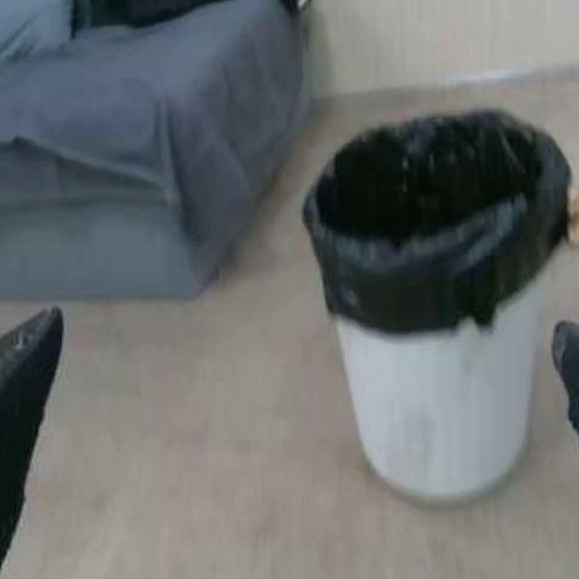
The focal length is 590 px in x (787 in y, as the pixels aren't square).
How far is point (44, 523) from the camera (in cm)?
78.3
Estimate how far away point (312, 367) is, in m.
0.87
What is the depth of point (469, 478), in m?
0.62
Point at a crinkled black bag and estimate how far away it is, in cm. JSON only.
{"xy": [436, 214], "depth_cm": 69.9}
